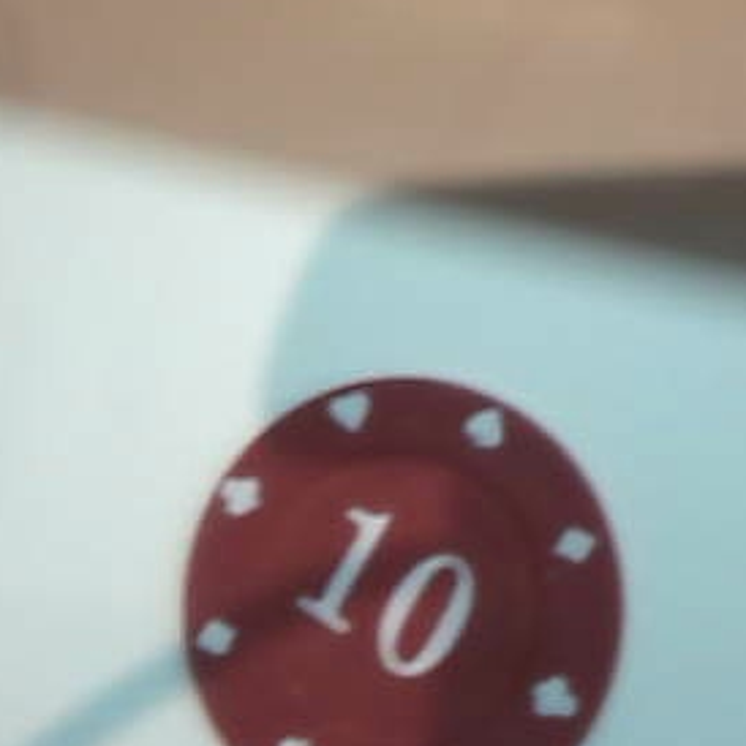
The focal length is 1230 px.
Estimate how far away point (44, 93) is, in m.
0.120
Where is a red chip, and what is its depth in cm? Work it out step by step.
Pixel: (407, 584)
Endpoints: (186, 608), (619, 608)
Span in pixels = 619 - 186 = 433 px
Real span ~ 3.8 cm
Depth = focal length * real span / span in pixels = 1230 * 3.8 / 433 = 10.8 cm
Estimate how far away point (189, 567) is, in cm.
11.1
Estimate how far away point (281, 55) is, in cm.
11.5
